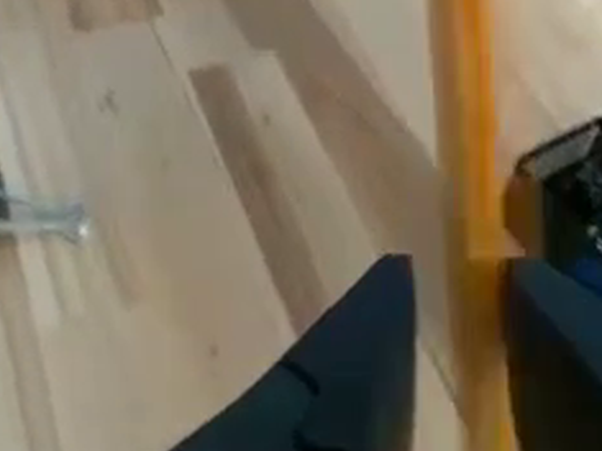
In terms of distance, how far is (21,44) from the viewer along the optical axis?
39.4 centimetres

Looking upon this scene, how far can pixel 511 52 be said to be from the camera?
416 mm

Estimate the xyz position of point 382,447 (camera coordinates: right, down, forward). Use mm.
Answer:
(7, 18, 68)

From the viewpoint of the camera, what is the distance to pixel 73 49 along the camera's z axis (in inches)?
15.55

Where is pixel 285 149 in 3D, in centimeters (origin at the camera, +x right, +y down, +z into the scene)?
(-0.6, -3.4, 36.8)

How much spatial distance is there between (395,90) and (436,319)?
0.12 meters

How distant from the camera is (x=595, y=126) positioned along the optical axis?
33.7 cm

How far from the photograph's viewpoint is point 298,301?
0.33 m

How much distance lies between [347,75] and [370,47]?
24 mm

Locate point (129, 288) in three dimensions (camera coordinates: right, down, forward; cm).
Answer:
(-6.3, 2.3, 32.5)

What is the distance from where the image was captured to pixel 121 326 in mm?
315

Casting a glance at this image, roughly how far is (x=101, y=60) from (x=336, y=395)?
1.143 ft

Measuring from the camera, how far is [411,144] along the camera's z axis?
37.5 centimetres

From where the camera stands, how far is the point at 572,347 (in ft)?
0.25

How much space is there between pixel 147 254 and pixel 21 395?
0.221 feet

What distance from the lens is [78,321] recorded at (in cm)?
31.6

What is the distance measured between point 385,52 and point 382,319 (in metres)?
0.34
